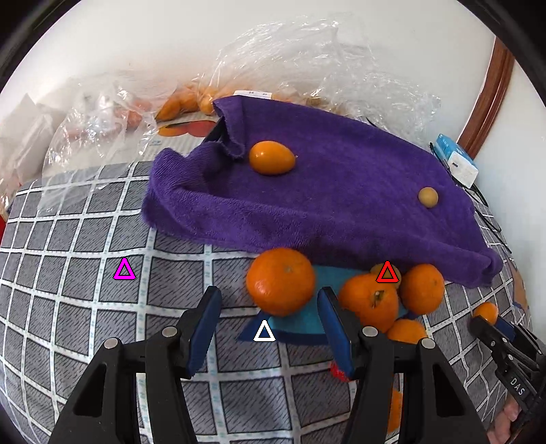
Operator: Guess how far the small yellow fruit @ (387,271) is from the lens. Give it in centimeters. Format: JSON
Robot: {"result_cm": 12.8}
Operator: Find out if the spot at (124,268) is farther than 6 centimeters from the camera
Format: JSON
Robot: {"result": true}
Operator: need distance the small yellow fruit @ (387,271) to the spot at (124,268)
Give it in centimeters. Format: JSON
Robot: {"result_cm": 18.1}
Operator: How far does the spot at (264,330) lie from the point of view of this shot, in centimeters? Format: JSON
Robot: {"result_cm": 11.4}
